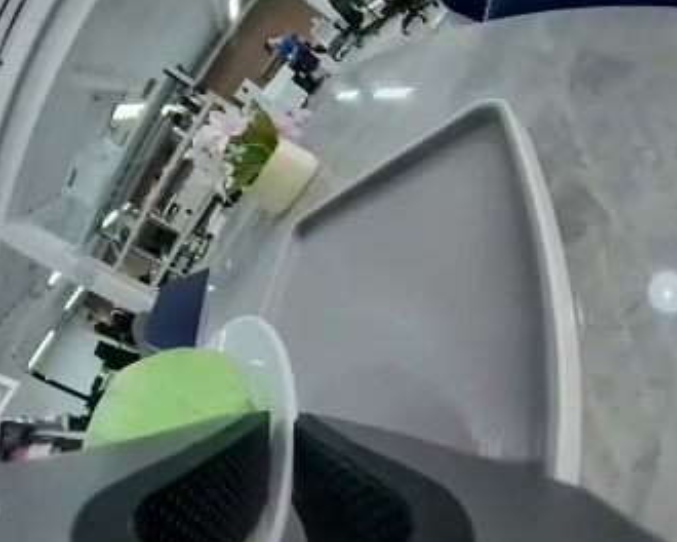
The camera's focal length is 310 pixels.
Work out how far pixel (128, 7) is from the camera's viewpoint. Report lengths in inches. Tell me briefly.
Relative to the camera, pixel (128, 7) sits at a depth of 83.0 in.

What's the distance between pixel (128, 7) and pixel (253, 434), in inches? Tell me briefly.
distance from pixel (128, 7) to pixel (253, 434) is roughly 157.3 in

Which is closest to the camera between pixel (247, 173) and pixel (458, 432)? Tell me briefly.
Measured from the camera, the closer of pixel (247, 173) and pixel (458, 432) is pixel (458, 432).

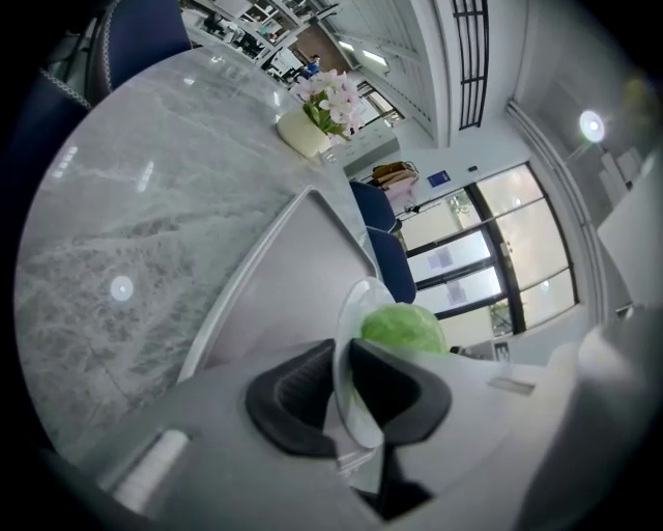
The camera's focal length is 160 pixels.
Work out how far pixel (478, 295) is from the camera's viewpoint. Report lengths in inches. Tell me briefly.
Relative to the camera, pixel (478, 295) sits at a depth of 108.7 in.

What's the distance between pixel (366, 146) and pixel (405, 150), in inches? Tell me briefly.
distance from pixel (366, 146) to pixel (405, 150) is roughly 38.9 in

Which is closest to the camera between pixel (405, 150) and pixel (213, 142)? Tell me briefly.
Measured from the camera, the closer of pixel (405, 150) and pixel (213, 142) is pixel (213, 142).

